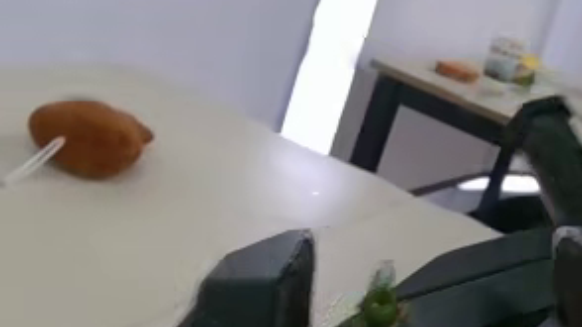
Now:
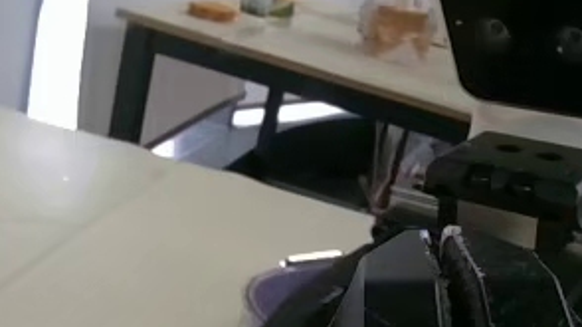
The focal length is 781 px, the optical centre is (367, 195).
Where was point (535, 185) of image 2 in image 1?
moved
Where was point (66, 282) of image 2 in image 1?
hidden
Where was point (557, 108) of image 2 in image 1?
moved
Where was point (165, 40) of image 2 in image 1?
[410, 92]
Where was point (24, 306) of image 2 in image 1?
hidden
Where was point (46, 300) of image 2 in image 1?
hidden
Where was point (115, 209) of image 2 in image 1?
[354, 226]
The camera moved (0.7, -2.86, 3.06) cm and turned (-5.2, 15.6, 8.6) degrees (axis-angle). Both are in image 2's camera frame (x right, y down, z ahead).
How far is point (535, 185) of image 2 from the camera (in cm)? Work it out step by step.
Match in image 1: it moved, so can't triangulate
Depth by eye ≈ 16.7 cm
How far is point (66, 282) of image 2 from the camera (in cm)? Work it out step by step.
Match in image 1: hidden, so can't triangulate
Depth by eye ≈ 47.4 cm
